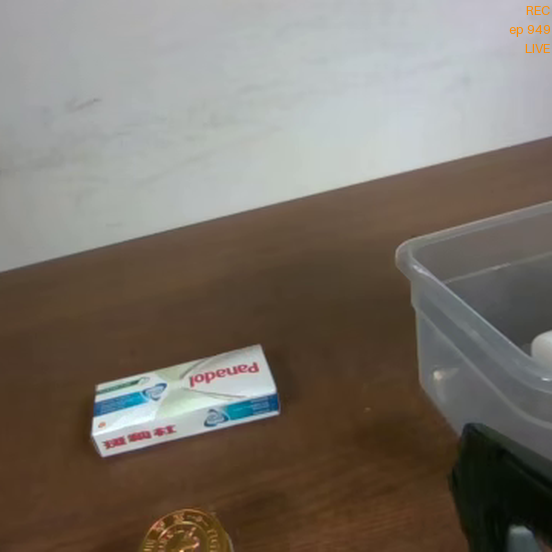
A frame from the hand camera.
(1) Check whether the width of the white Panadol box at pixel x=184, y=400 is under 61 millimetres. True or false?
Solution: True.
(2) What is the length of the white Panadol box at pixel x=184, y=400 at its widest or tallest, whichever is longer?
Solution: About 122 millimetres.
